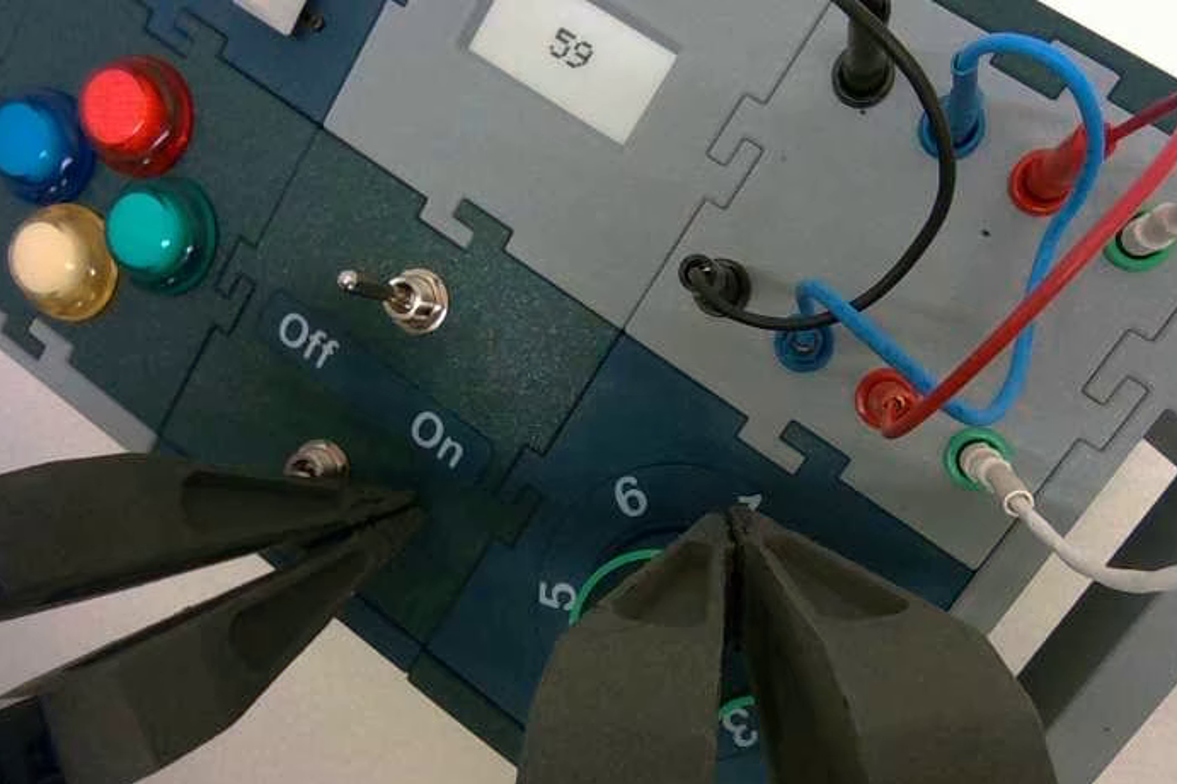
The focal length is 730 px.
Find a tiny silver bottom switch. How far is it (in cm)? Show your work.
Pixel: (315, 457)
Edge pixels: (287, 459), (348, 459)
Size in pixels = 348 − 287 = 61 px
Actual size ≈ 1.6 cm
Depth = focal length × actual size / size in pixels = 730 × 1.6 / 61 = 19.1 cm
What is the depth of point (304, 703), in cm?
29.1
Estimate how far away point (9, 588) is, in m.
0.110
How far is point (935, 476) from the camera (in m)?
0.163
